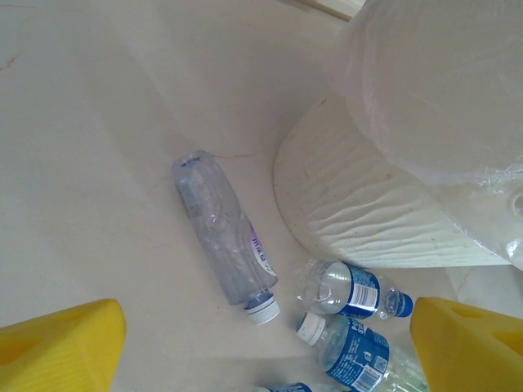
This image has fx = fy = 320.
Operator: Working right-to-left across the frame, which of the blue cap near x=405, y=306 and the small bottle near x=225, y=233 gets handled last, the small bottle near x=225, y=233 or the blue cap near x=405, y=306? Return JSON.
Robot: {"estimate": "the small bottle"}
Operator: Numbering the items starting from the image's left edge, which gets number 1, the small bottle near x=225, y=233 or the blue cap near x=405, y=306? Return JSON.
Robot: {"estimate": "the small bottle"}
